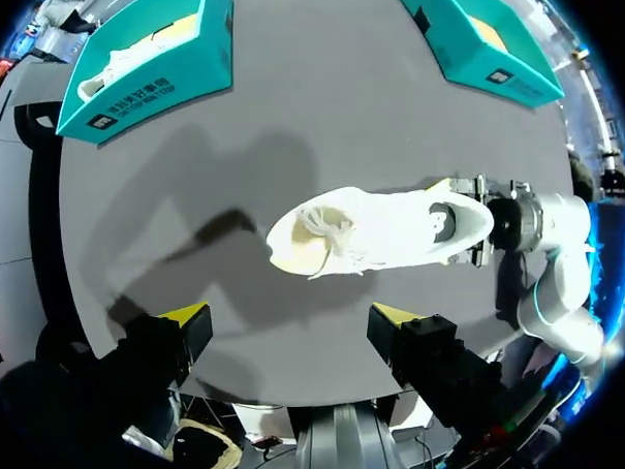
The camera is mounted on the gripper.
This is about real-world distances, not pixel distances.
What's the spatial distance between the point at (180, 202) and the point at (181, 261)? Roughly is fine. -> 0.10 metres
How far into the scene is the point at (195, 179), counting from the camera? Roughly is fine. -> 0.31 metres
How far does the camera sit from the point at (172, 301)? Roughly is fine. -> 0.33 metres
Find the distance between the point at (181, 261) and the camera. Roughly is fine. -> 0.32 metres
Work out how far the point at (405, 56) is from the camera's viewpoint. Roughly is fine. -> 0.28 metres
